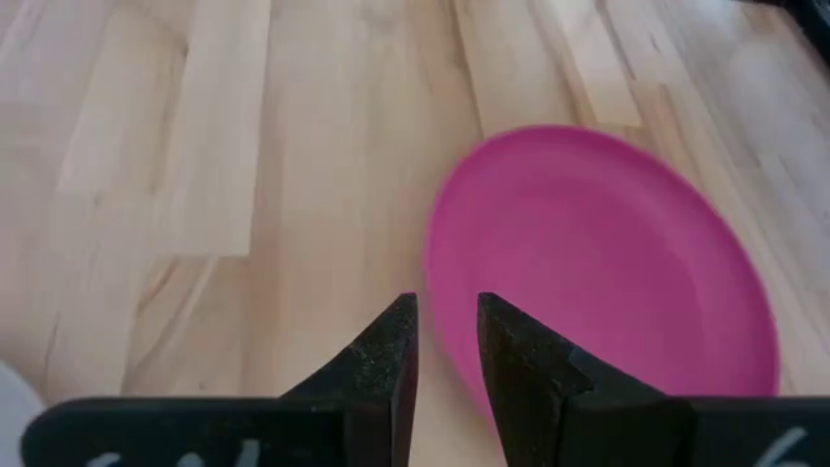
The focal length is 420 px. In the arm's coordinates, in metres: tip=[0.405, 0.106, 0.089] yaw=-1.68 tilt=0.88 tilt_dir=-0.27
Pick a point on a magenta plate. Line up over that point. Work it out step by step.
Magenta plate: pixel (575, 231)
Spot straight below the gripper: (394, 378)
Error right in the picture ≈ 0.106 m
Error up in the picture ≈ 0.088 m
Picture right, in the arm's axes = (cos(yaw), sin(yaw)) = (cos(-1.68), sin(-1.68)) = (-0.109, -0.994)
Picture up, in the arm's axes = (-sin(yaw), cos(yaw)) = (0.994, -0.109)
Move = error right × picture right + error up × picture up = 0.106 × (-0.109, -0.994) + 0.088 × (0.994, -0.109) = (0.076, -0.115) m
Goal = tip + move = (0.405, 0.106) + (0.076, -0.115) = (0.481, -0.009) m
Length of the move = √(0.076² + (-0.115)²) = 0.138 m
Lined up before the move (within 0.02 m)? 0.138 ≥ 0.02, so no
